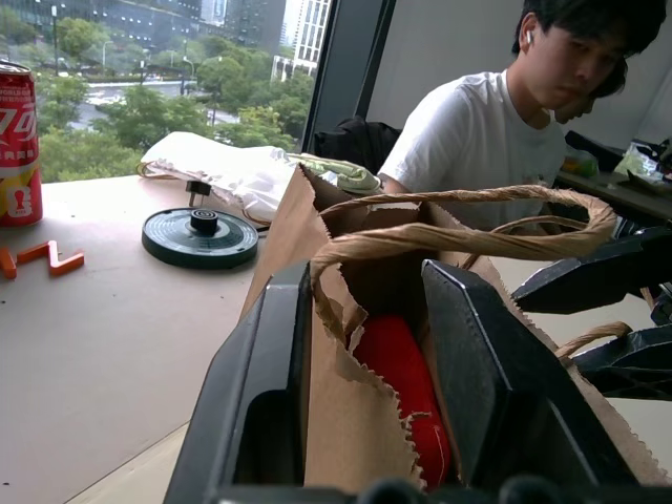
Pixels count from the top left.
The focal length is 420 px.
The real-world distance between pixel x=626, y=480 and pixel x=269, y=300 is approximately 63 mm.
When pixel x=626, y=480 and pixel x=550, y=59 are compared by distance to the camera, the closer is pixel x=626, y=480.
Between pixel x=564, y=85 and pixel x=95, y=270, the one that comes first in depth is pixel x=95, y=270.
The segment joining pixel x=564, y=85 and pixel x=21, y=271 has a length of 857 mm.
